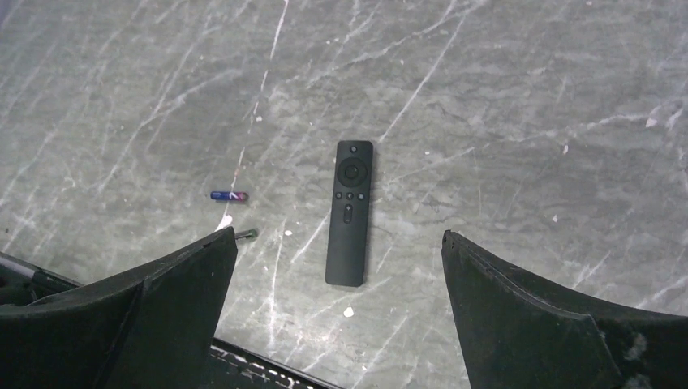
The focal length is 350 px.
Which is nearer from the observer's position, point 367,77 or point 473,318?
point 473,318

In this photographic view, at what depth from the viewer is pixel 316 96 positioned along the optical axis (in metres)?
0.407

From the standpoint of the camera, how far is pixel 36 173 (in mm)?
500

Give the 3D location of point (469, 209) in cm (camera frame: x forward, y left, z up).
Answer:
(34.6, -11.7, -1.6)

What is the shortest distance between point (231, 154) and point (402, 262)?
0.238 meters

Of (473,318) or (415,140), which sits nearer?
(473,318)

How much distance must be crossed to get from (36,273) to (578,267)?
0.646m

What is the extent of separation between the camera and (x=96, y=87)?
1.629ft

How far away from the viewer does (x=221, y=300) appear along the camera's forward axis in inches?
5.30

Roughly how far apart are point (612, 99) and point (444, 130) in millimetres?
157

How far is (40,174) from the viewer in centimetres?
49.7

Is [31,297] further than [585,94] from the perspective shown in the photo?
Yes

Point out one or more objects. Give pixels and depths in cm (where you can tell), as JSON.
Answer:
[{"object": "remote control", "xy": [350, 212], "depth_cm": 36.1}, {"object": "blue band", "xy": [227, 195]}]

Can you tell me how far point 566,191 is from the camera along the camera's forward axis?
32.7 cm

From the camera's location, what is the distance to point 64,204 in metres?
0.477

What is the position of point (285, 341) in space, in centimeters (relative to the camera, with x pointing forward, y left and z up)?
(37.0, 6.8, -15.7)

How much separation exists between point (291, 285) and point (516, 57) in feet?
1.097

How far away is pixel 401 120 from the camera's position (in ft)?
1.238
